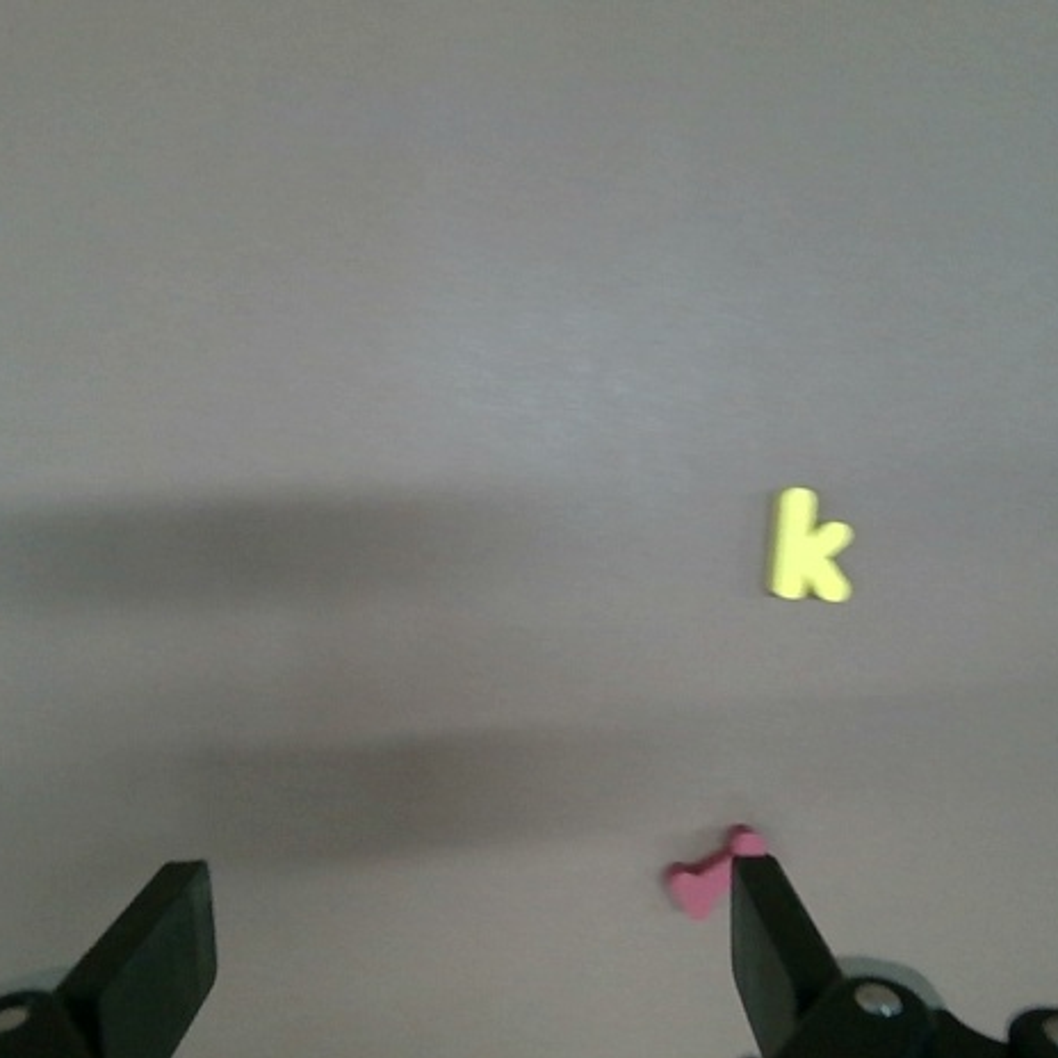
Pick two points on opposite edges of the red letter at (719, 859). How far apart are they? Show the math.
True size ≈ 3.2 cm
Edges: (677, 902), (751, 828)
Size in the image = sqrt((751 - 677)^2 + (902 - 828)^2) = 105 px
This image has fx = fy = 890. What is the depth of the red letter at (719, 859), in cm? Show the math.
Distance = focal length * true size / size in the image = 890 * 3.2 / 105 = 27.1 cm
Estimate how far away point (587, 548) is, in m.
0.264
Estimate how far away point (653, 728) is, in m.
0.272
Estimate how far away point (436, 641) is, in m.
0.263
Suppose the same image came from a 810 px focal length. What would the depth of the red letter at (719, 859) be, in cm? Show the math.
Distance = focal length * true size / size in the image = 810 * 3.2 / 105 = 24.7 cm
